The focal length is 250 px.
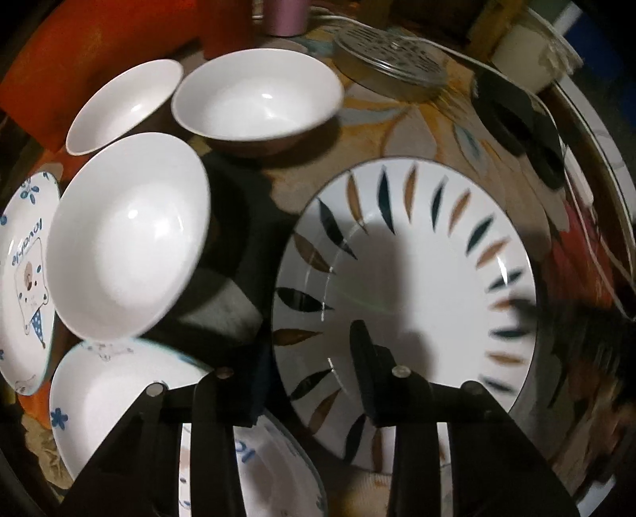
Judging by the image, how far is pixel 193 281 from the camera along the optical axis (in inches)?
5.24

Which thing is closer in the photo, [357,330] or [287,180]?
[357,330]

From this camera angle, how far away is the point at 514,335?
0.136m

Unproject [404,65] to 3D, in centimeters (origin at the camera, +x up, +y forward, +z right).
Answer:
(19.9, 17.1, 8.7)

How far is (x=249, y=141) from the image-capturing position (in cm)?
10.9

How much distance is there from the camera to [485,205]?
0.159 metres

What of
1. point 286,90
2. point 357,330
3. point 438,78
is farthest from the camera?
point 438,78

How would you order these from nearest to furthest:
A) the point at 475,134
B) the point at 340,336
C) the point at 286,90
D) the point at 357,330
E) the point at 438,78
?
the point at 357,330 < the point at 340,336 < the point at 286,90 < the point at 438,78 < the point at 475,134

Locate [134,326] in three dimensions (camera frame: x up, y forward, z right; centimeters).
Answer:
(-2.6, 8.0, -7.7)

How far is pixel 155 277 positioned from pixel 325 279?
9.7 cm

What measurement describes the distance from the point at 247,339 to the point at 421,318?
0.355 ft

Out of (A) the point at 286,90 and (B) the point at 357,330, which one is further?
(A) the point at 286,90

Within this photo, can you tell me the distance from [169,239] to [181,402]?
90 millimetres

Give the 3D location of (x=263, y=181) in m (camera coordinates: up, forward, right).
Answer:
(0.056, 0.155, -0.036)

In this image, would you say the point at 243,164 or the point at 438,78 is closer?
the point at 243,164

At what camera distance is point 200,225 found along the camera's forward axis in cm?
9.2

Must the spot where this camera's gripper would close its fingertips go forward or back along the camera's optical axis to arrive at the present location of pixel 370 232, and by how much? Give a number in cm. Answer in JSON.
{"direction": "forward", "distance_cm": 2.0}

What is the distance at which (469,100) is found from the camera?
0.237 metres

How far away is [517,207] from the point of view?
7.76 inches

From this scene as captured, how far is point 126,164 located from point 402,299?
0.190 meters

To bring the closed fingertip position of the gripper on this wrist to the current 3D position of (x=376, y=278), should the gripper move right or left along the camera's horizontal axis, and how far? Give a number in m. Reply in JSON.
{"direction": "right", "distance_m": 0.036}

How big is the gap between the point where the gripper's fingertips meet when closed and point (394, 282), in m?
0.057

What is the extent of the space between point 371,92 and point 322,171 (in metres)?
0.126

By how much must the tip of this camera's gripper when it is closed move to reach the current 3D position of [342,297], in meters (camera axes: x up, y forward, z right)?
(0.017, 0.005, 0.015)

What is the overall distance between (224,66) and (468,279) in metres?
0.245

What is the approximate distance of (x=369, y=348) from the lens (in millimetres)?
92

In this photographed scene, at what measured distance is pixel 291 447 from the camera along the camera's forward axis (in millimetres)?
91
